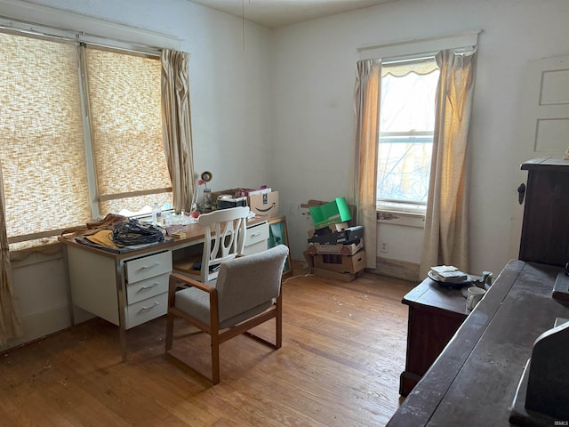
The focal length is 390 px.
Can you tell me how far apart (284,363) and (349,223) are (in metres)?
1.85

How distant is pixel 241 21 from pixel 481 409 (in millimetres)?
3995

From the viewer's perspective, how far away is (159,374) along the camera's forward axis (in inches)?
90.0

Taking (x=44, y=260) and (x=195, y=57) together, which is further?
(x=195, y=57)

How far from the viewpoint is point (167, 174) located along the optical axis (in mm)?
3332

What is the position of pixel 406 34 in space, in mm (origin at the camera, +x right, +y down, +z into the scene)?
(1082, -1586, 3428)

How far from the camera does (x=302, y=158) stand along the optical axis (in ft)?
14.1

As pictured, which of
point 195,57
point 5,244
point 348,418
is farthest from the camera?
point 195,57

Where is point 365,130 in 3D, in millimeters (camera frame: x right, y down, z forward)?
(777, -794, 3697)

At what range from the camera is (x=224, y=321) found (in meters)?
2.20

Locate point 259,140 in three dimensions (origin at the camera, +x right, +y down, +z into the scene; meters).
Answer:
(-0.28, -0.82, 4.34)

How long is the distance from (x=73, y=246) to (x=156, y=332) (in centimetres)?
83

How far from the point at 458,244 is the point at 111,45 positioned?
10.5ft

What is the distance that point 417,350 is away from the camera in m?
2.05

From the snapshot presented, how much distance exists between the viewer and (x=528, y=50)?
2932 millimetres

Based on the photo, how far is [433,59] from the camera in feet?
10.9

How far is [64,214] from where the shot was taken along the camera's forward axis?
8.93ft

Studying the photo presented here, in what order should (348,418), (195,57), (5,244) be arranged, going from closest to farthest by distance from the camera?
1. (348,418)
2. (5,244)
3. (195,57)

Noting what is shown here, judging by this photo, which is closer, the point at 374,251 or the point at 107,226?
the point at 107,226

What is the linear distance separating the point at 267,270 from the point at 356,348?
0.88 metres

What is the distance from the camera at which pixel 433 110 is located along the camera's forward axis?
343cm

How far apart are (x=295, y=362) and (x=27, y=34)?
8.66ft
